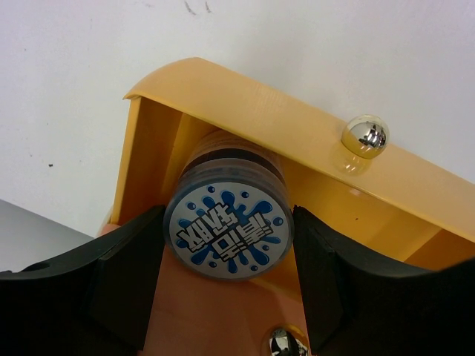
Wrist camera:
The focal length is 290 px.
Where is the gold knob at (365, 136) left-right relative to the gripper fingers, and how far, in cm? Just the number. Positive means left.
-6.9

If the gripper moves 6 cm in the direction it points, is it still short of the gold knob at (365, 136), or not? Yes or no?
no

